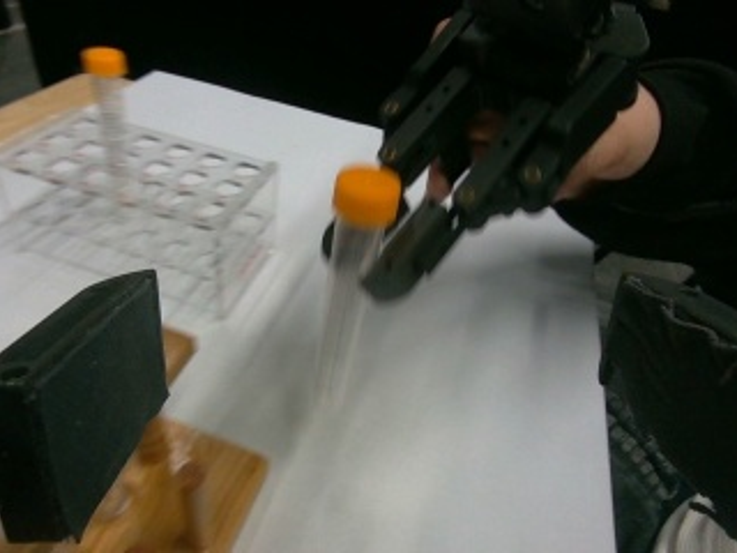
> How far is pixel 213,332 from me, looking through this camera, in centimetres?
Around 29.9 cm.
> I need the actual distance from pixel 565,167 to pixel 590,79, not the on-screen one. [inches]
Roughly 1.2 in in a straight line.
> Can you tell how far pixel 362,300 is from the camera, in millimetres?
The camera is 188 mm from pixel 362,300.
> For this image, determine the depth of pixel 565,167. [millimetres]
About 175 mm.
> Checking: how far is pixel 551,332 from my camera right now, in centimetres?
It's about 34.8 cm away.
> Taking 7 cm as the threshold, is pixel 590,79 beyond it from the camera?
Yes
